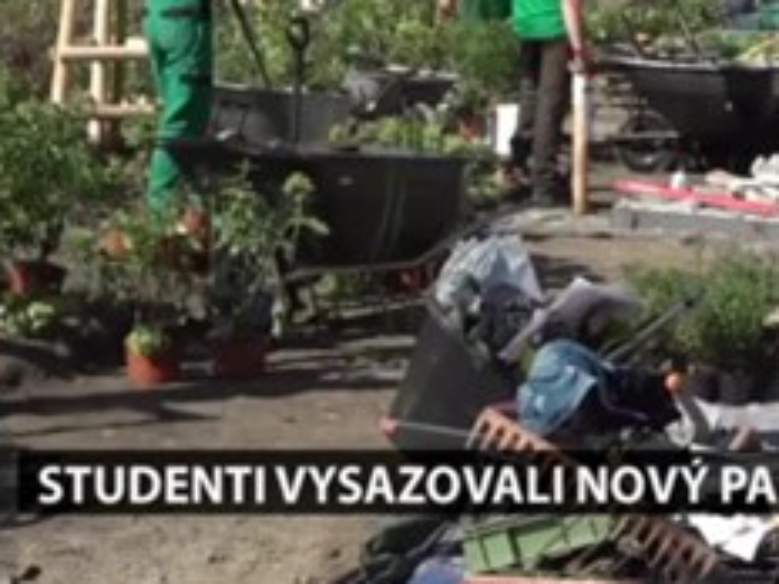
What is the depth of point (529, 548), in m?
5.406
